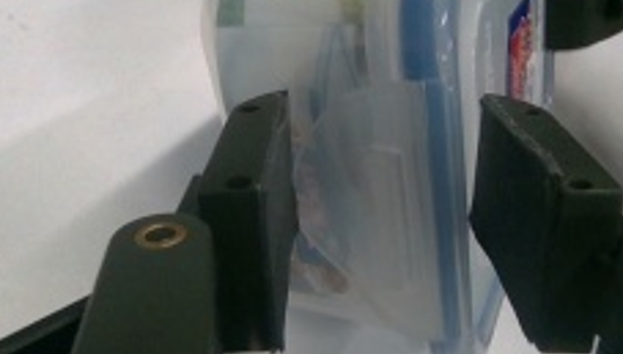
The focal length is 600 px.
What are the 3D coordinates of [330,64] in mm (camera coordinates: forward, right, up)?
(106, 4, 20)

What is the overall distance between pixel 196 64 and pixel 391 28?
85 millimetres

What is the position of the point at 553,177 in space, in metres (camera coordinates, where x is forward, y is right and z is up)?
(0.078, 0.032, 0.000)

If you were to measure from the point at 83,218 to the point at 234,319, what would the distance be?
58 mm

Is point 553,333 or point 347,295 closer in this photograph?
point 553,333

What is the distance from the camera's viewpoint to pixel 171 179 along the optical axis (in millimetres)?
143

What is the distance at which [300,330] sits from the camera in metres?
0.141

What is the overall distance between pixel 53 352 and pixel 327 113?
0.060m

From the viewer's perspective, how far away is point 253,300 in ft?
0.266

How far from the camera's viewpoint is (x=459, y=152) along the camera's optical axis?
10.1 cm

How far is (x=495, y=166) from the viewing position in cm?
9.6

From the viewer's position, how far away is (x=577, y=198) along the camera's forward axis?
74 millimetres

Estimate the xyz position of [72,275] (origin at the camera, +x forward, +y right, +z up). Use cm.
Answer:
(11.9, -4.6, -1.9)

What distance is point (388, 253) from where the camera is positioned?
112 millimetres

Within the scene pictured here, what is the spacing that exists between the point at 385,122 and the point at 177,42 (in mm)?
87

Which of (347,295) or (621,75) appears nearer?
(347,295)

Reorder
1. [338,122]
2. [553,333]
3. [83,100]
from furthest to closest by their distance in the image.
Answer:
[83,100]
[338,122]
[553,333]

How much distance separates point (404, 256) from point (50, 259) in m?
0.068

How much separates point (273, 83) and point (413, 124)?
3.3 centimetres

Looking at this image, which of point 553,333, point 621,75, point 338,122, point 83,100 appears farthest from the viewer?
point 621,75

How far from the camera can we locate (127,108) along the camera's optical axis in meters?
0.146

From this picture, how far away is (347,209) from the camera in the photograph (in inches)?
4.52

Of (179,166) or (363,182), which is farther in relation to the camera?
(179,166)
